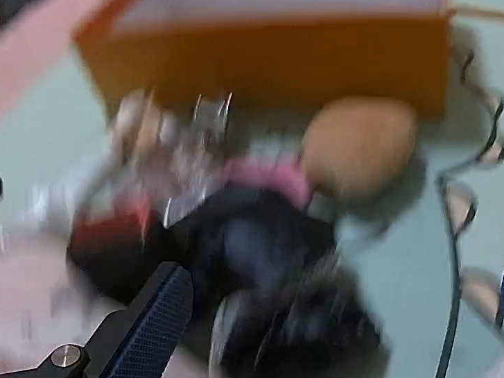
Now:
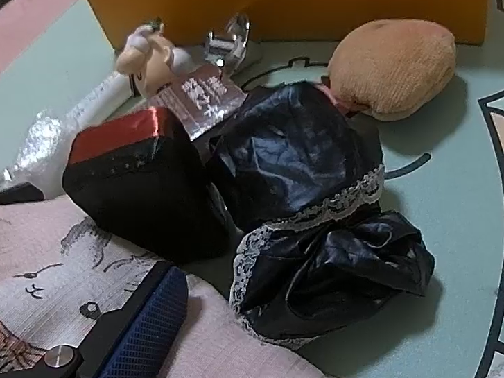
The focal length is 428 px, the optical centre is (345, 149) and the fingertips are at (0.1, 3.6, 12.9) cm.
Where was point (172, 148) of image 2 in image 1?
[163, 238]
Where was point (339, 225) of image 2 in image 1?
[300, 300]
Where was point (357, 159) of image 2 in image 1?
[315, 249]
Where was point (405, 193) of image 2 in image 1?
[363, 265]
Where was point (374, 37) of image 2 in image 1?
[338, 127]
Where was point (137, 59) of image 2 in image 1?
[129, 130]
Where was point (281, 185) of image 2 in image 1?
[251, 268]
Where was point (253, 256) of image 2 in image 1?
[229, 324]
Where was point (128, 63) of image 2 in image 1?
[120, 134]
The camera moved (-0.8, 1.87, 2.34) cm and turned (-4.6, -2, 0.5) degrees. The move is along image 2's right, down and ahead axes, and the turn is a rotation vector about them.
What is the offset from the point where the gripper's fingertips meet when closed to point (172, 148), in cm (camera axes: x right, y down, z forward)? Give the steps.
Match in image 1: (163, 238)
Lens distortion: too large to triangulate
Depth ≈ 11.0 cm
Right of the camera ≈ -4.7 cm
Down from the camera ≈ 0.0 cm
From the fingertips = (right, down, depth) - fingertips = (-4.7, 0.0, 11.0) - (0.1, 3.6, 12.9) = (-4.8, -3.6, -1.9) cm
Is that point where the fingertips would close? no
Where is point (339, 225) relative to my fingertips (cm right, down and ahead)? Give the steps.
Match in image 1: (300, 300)
Lens distortion: too large to triangulate
Depth ≈ 11.8 cm
Right of the camera = (x - centre x) × depth / focal length = (339 - 345) × 11.8 / 428 = -0.2 cm
Down from the camera = (y - centre y) × depth / focal length = (225 - 149) × 11.8 / 428 = 2.1 cm
From the fingertips = (right, down, depth) - fingertips = (-0.2, 2.1, 11.8) - (0.1, 3.6, 12.9) = (-0.3, -1.5, -1.1) cm
Is that point where the fingertips would close? maybe
